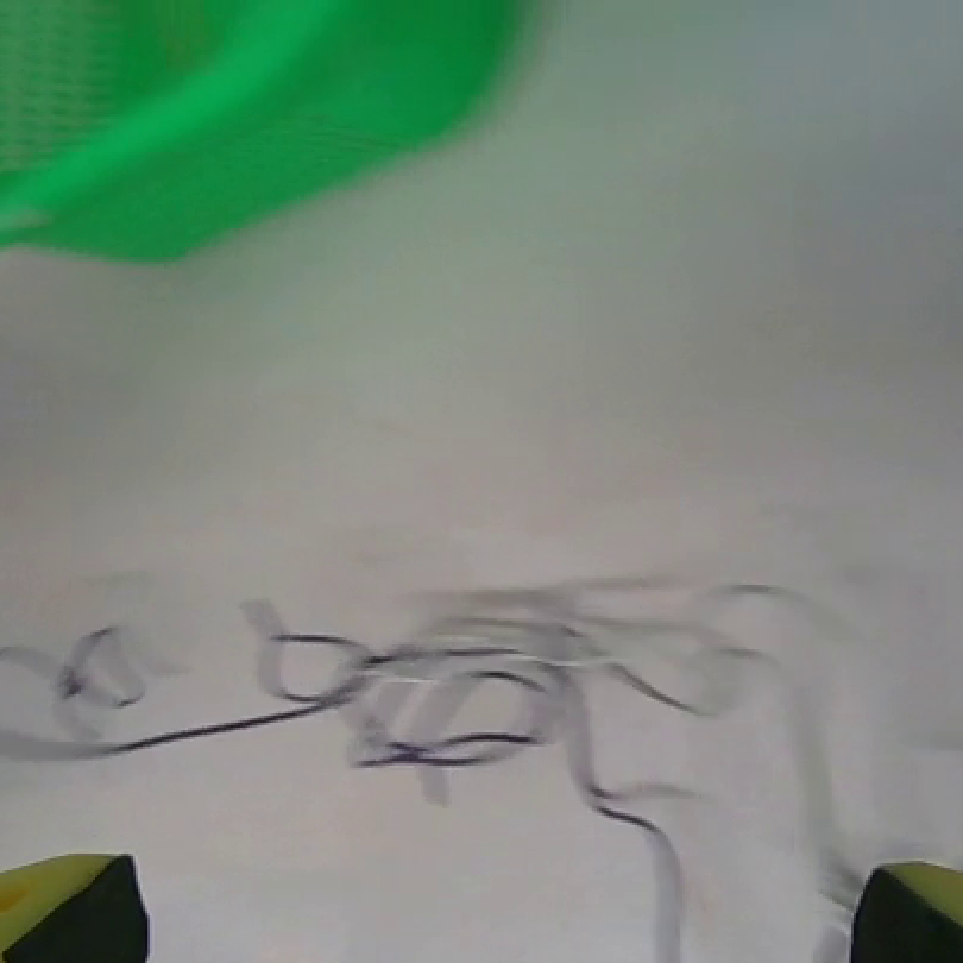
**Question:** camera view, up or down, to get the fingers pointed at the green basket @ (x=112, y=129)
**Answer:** up

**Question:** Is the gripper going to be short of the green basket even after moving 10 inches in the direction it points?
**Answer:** No.

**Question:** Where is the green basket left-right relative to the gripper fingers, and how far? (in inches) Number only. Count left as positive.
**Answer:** 3.9

